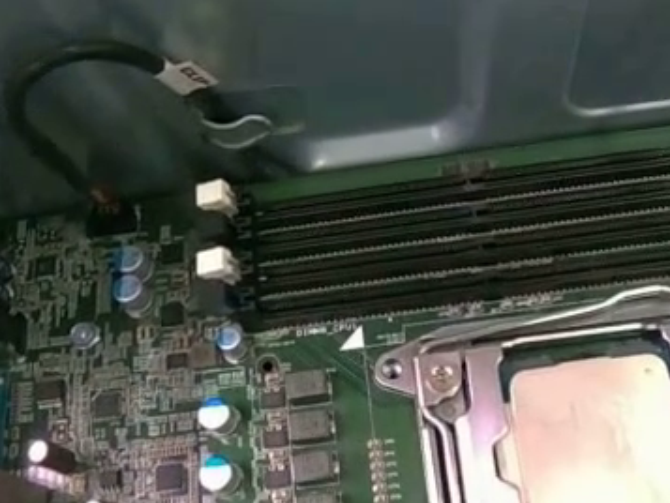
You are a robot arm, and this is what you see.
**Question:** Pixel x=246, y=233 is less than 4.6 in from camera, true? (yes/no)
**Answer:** no

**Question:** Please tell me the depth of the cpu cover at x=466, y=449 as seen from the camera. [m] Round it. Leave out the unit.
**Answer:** 0.17

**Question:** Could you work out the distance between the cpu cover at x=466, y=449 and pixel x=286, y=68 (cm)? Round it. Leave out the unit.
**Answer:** 10

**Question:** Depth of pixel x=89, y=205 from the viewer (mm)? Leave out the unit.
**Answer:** 208

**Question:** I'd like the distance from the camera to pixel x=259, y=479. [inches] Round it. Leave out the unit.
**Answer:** 7

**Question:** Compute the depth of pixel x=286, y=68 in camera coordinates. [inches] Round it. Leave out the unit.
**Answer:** 7

